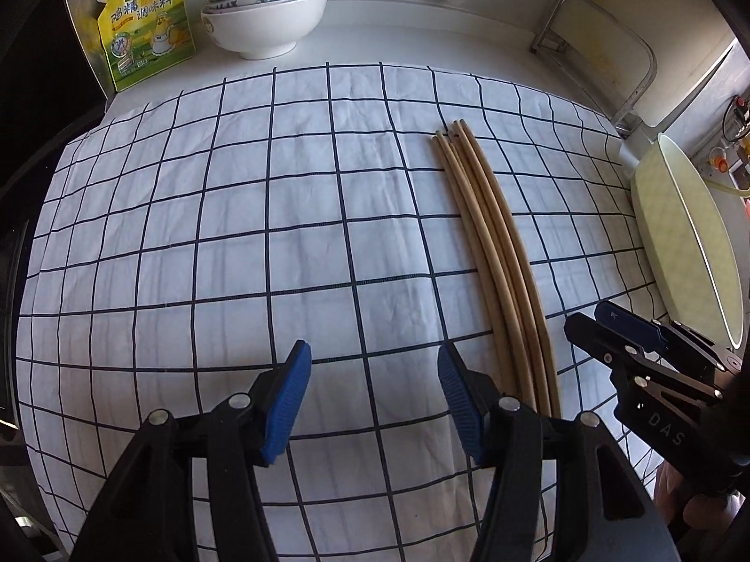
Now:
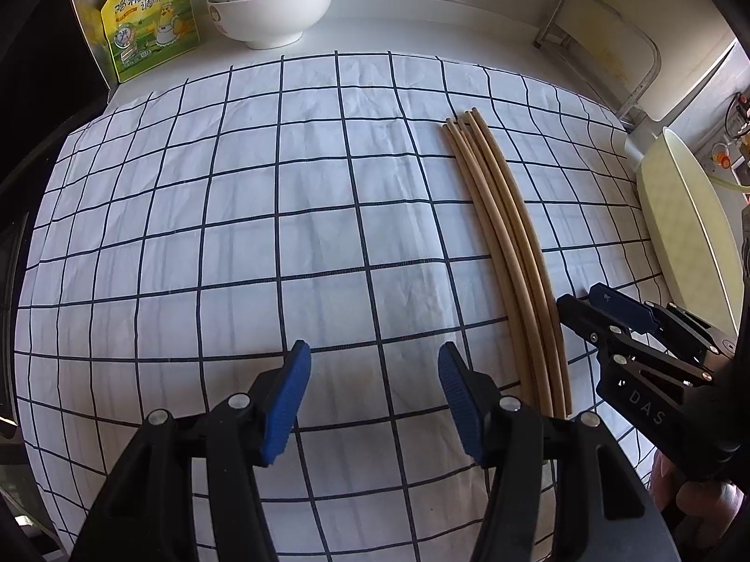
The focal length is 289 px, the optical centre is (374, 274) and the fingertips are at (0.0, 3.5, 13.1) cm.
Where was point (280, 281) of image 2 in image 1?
[269, 296]
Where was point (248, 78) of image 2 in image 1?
[242, 90]
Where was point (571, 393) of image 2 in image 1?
[560, 402]
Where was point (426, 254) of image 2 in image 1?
[411, 269]
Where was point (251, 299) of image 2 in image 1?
[243, 311]
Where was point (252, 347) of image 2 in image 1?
[244, 359]
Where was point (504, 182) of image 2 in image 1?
[491, 194]
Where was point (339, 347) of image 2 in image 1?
[326, 360]
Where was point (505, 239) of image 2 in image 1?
[491, 252]
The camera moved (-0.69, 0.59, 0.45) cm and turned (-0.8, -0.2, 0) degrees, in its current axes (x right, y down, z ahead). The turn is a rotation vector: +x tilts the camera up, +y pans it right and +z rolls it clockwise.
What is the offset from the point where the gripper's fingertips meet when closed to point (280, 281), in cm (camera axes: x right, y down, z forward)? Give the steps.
Same point in image 1: (269, 296)
Lens distortion: small
With the camera's turn undone = (269, 296) rotated by (0.8, 0.2, 0) degrees = (270, 292)
Disparity in y = 292 − 281 = 11 px
Pixels from centre = 292 − 274 = 18 px
Depth = (focal length × move down − pixels from centre × move ahead) / disparity = (289 × 0.59 − 18 × 0.45) / 11 = (170.51 − 8.1) / 11 = 162.41 / 11 = 14.8 cm
Right of the camera ≈ -5.0 cm
Down from the camera ≈ 0.4 cm
From the fingertips = (right, down, depth) − fingertips = (-5.0, 0.4, 14.8) − (0.0, 3.5, 13.1) = (-5.0, -3.1, 1.7) cm
Would the fingertips close on that exact spot? no
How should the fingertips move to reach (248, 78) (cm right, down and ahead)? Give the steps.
Same point in image 1: (242, 90)
Lens distortion: too large to triangulate
Estimated depth ≈ 18.6 cm
Right of the camera ≈ -10.7 cm
Down from the camera ≈ -16.7 cm
From the fingertips = (right, down, depth) − fingertips = (-10.7, -16.7, 18.6) − (0.0, 3.5, 13.1) = (-10.7, -20.2, 5.5) cm
Would the fingertips close on that exact spot? no
